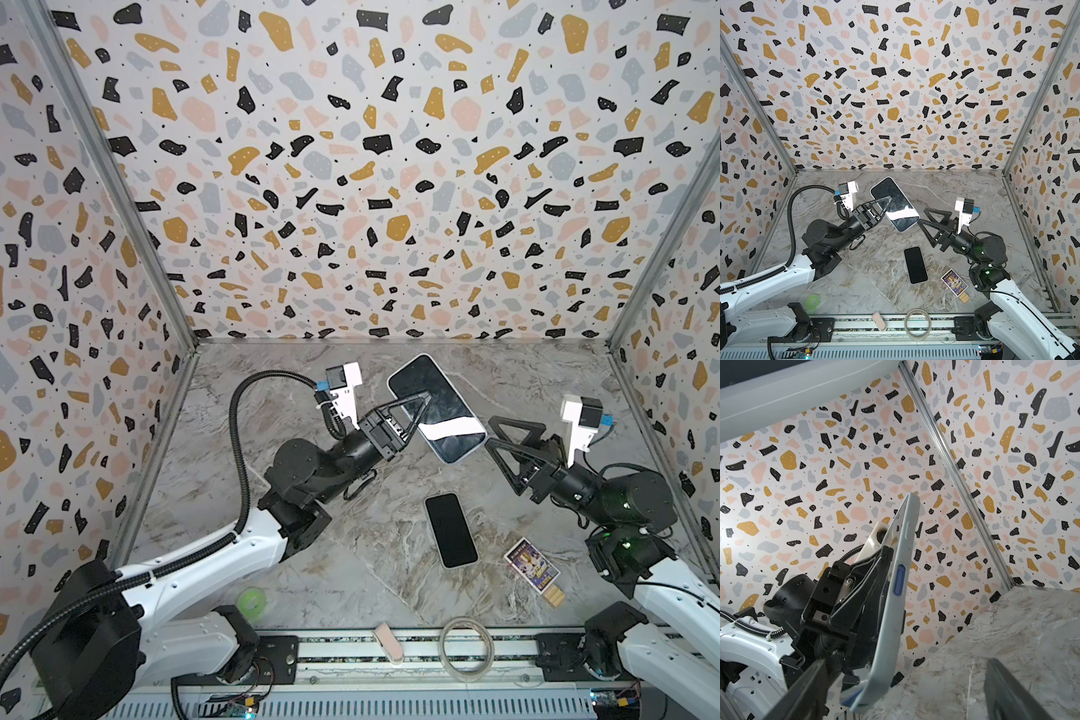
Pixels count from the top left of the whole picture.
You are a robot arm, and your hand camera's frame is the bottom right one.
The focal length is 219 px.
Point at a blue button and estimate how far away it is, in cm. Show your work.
Position in the image: (899, 582)
Opposite edges: (897, 595), (902, 564)
Size in pixels = √((902 − 897)² + (595 − 564)²) = 31 px
Physical size ≈ 1.8 cm
Depth = focal length × physical size / size in pixels = 219 × 1.8 / 31 = 12.7 cm
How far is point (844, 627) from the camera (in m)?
0.20
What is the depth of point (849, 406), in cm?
83.2
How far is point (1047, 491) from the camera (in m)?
0.63
